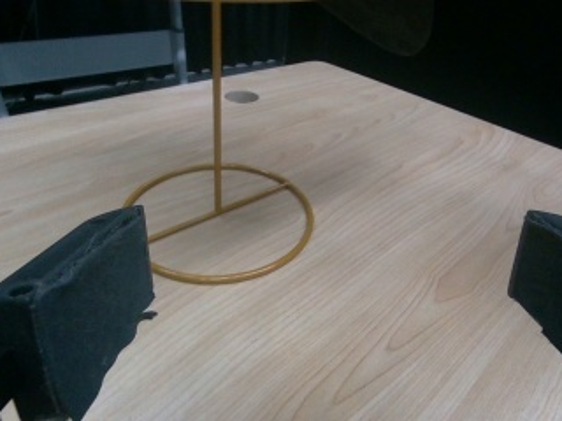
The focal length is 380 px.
### How much distance lies between the point at (559, 65) and the point at (510, 337), point to point? Measure in metres.
About 0.586 m

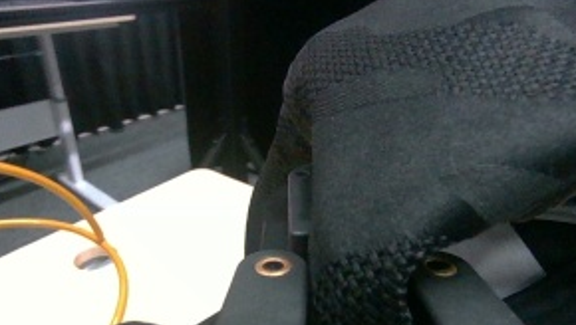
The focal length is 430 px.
### How much distance lies between the point at (96, 318) and the point at (181, 149), point to point? Measure in metres.
About 1.895 m

